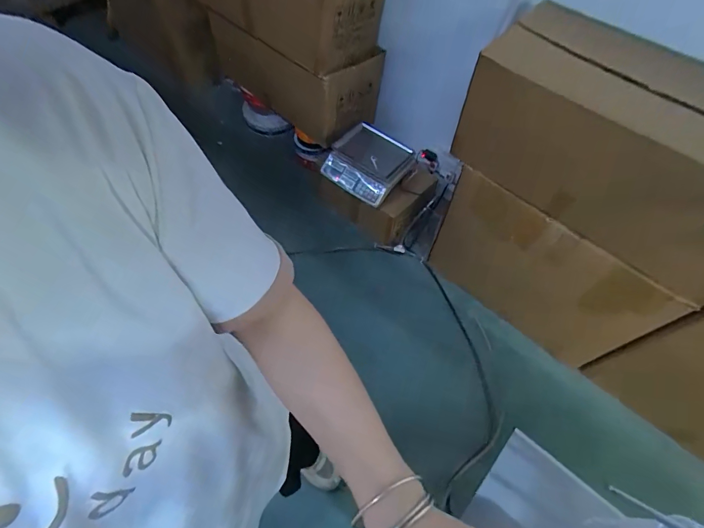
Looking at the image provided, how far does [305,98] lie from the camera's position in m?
1.443

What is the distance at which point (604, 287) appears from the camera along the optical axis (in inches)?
40.80

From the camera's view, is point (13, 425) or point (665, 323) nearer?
point (13, 425)

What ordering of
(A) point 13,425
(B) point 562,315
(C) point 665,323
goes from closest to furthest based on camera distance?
1. (A) point 13,425
2. (C) point 665,323
3. (B) point 562,315

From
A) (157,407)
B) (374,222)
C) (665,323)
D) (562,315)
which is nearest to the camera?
(157,407)

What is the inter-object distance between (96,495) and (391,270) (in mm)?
1379

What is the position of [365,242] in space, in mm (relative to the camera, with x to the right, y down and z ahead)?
(57, -89, 1570)

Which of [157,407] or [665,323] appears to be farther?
[665,323]

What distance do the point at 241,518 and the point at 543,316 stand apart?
1.177 m

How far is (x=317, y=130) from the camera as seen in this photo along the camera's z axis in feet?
4.959

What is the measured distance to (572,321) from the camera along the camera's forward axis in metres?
1.204

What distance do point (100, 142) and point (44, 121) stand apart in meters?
0.021

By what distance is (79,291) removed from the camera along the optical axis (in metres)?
0.169

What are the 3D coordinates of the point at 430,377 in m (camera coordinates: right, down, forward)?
(0.299, 0.430, 1.448)

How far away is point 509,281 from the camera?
1.275 metres

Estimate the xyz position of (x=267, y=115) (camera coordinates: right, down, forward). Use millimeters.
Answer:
(-367, -643, 1648)

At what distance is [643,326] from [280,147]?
149.9 cm

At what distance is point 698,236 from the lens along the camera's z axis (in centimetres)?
82.2

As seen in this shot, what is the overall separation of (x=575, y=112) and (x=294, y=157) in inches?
46.94

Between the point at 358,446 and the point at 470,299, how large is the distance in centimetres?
122.0

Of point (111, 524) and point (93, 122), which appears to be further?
point (111, 524)

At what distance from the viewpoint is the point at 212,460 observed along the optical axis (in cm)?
28.5

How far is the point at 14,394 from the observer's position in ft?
0.505
